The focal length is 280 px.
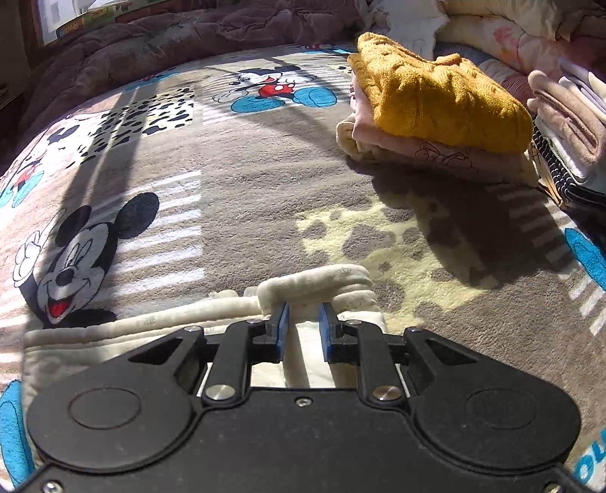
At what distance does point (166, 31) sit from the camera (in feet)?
2.81

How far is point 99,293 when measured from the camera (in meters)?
0.20

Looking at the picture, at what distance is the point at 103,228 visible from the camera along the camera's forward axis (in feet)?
0.84

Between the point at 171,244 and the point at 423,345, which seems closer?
the point at 423,345

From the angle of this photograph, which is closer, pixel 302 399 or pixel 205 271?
pixel 302 399

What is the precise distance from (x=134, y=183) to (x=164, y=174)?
0.04 m

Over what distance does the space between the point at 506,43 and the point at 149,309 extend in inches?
31.46

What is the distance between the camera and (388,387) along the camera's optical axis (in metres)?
0.06

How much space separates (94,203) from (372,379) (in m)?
0.38

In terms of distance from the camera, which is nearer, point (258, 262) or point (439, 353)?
point (439, 353)

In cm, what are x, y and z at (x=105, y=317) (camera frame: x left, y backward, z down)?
(16.1, -18.1, 5.9)

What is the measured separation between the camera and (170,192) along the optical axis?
0.30m

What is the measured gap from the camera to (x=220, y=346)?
0.272 feet

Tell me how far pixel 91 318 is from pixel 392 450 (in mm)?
237

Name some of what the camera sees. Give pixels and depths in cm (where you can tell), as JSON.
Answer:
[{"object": "Mickey Mouse blanket", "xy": [235, 181]}, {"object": "purple quilt", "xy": [170, 33], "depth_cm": 85.7}, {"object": "mustard knit sweater", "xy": [435, 90]}]

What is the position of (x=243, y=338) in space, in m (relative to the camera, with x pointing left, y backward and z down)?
(0.020, -0.090, 0.031)

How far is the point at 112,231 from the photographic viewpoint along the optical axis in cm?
25.1

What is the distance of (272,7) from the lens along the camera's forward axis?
979 mm
